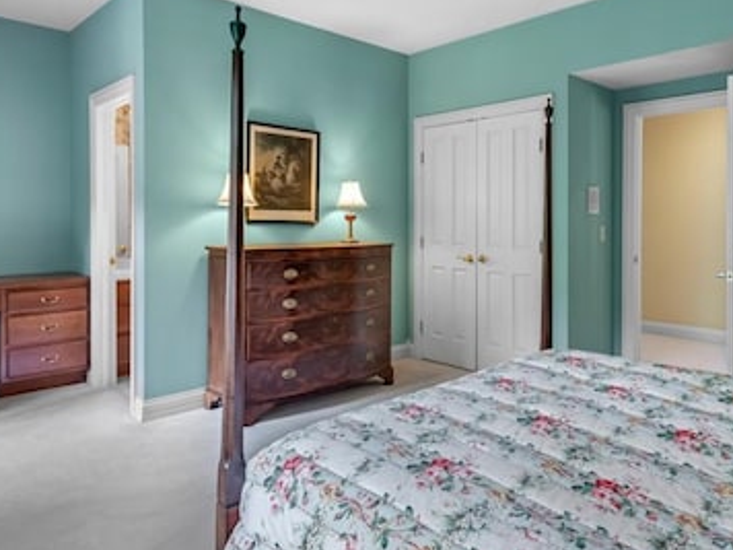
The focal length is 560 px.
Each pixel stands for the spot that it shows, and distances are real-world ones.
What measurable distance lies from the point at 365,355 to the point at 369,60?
2456 mm

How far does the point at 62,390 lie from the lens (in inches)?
173

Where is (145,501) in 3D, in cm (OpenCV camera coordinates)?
(-96, 99, 273)

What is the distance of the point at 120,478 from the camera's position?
2965 mm

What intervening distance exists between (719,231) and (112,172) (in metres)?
5.62

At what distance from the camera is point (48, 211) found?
4.78m

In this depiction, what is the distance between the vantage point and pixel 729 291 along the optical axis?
9.20 ft

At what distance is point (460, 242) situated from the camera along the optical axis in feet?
15.1

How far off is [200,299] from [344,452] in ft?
8.69

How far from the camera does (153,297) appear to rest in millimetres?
3693

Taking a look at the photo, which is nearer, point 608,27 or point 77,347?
point 608,27

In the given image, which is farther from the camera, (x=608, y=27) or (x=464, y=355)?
(x=464, y=355)

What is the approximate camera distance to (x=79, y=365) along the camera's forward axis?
449 cm

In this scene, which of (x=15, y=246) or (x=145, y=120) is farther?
(x=15, y=246)

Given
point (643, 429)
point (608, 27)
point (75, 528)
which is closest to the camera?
point (643, 429)

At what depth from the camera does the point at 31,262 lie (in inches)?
187

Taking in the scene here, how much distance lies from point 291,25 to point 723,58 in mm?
3044

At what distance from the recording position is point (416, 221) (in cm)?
497

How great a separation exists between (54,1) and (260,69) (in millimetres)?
1464

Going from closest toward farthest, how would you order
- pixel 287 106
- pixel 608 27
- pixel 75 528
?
pixel 75 528
pixel 608 27
pixel 287 106

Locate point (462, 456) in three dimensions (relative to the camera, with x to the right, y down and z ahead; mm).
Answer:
(246, 439, 1393)

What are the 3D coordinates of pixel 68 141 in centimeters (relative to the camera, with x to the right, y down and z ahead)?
(-239, -112, 480)

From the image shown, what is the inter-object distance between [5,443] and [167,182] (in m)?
1.69
